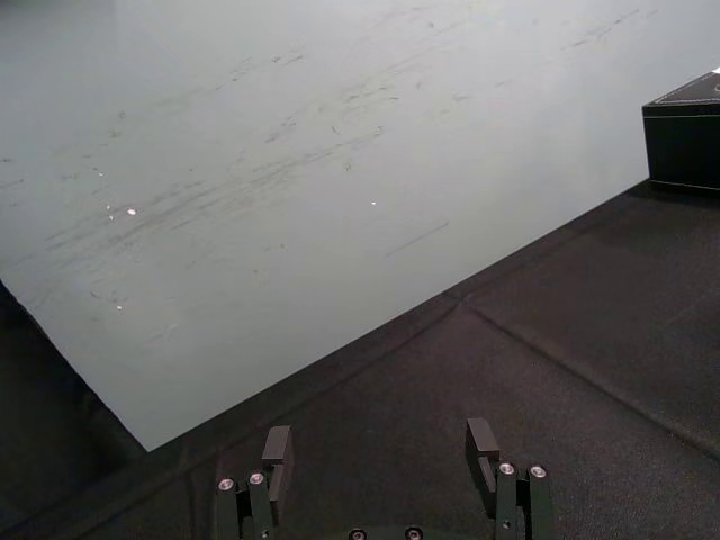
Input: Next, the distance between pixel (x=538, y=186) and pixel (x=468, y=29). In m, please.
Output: Roughly 0.277m.
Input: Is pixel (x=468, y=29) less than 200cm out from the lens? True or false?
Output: True.
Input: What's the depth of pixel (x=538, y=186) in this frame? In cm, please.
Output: Roughly 75.7cm.
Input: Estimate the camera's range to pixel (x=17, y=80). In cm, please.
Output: Roughly 57.6cm.
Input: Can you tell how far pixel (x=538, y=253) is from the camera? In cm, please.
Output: Roughly 58.8cm.
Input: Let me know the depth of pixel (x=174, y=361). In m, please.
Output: Roughly 0.671m.
